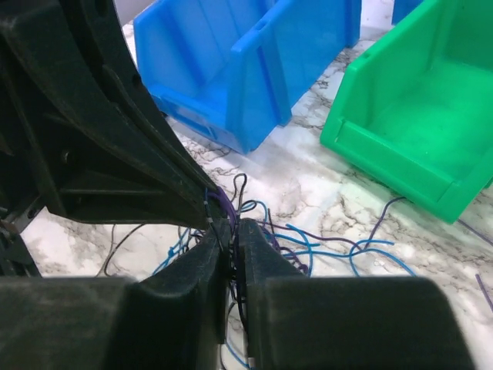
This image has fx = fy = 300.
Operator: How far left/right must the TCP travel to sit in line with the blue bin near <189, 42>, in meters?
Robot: left 0.06m
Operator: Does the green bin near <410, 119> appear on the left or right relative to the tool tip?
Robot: right
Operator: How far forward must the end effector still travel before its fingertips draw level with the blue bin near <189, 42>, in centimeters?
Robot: ~27cm
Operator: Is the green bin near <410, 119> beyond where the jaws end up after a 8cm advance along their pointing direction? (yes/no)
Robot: yes
